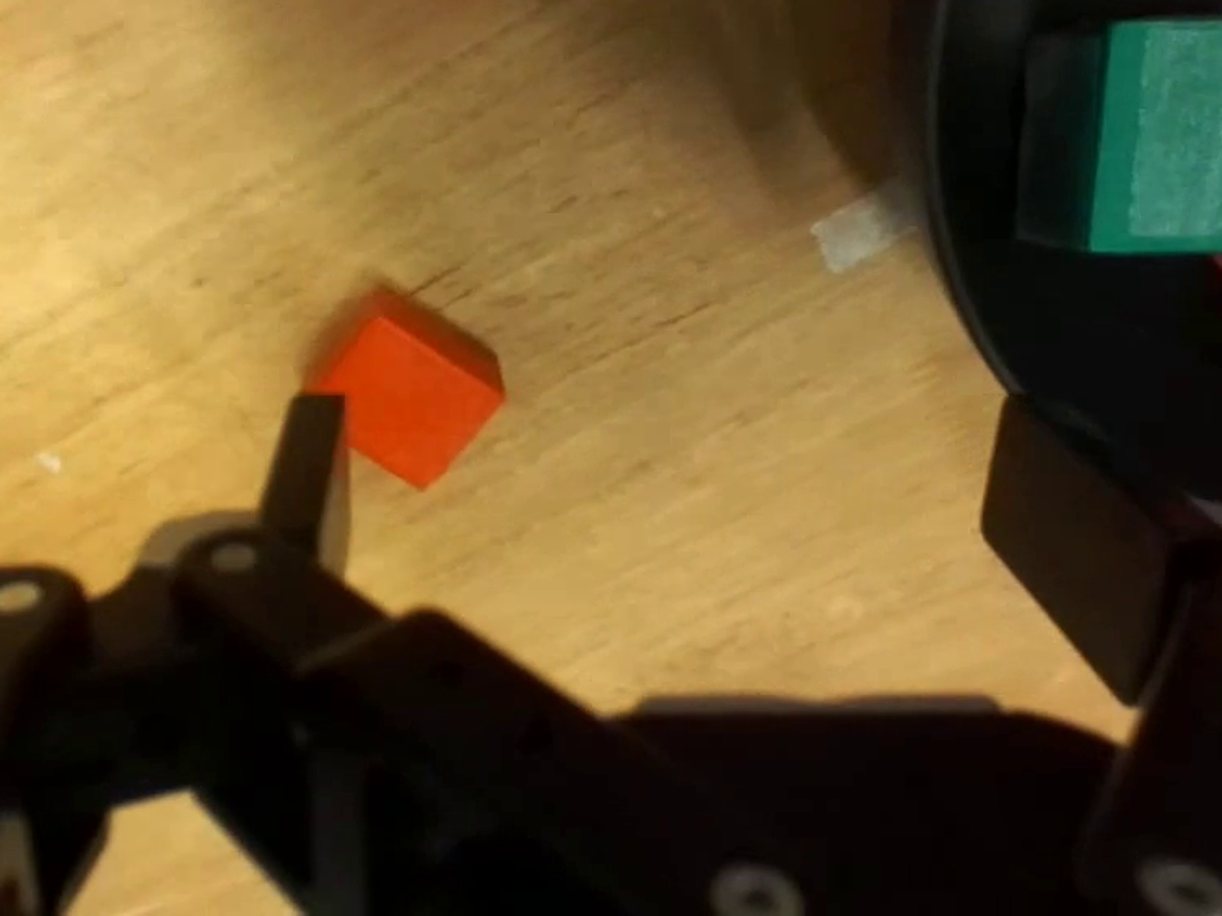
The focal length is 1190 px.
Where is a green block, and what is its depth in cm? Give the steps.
Position in the image: (1167, 100)
Edges: (1169, 20), (1169, 252)
Apparent span = 252 - 20 = 232 px
True span: about 4.0 cm
Depth = focal length * true span / apparent span = 1190 * 4.0 / 232 = 20.5 cm
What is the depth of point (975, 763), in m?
0.090
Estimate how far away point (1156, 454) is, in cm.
20.6
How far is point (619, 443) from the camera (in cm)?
26.6
